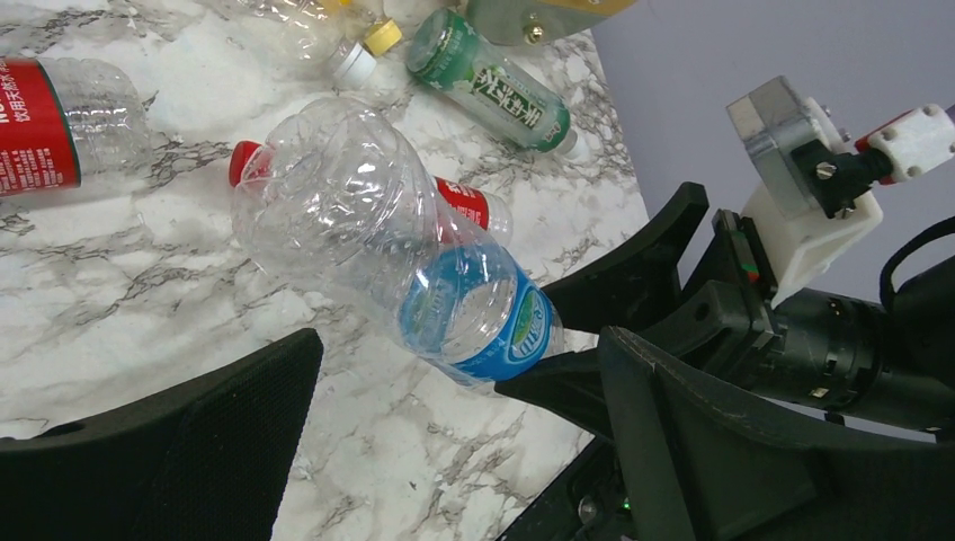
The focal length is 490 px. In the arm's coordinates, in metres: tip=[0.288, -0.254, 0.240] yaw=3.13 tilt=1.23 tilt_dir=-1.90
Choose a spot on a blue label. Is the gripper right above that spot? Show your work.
Blue label: pixel (514, 339)
Going straight down, the gripper lands at: (233, 368)
Offset right in the picture: about 0.064 m
Offset up in the picture: about 0.007 m
Picture right, in the arm's axes = (cos(yaw), sin(yaw)) = (cos(3.13), sin(3.13)) = (-1.000, 0.012)
Picture up, in the arm's axes = (-sin(yaw), cos(yaw)) = (-0.012, -1.000)
Move = offset right * picture right + offset up * picture up = 0.064 * (-1.000, 0.012) + 0.007 * (-0.012, -1.000) = (-0.064, -0.006) m
New position = tip + move = (0.288, -0.254) + (-0.064, -0.006) = (0.224, -0.260) m
Length of the move = sqrt((-0.064)^2 + (-0.006)^2) = 0.064 m
Lined up (within 0.02 m)? 0.064 >= 0.02, so no
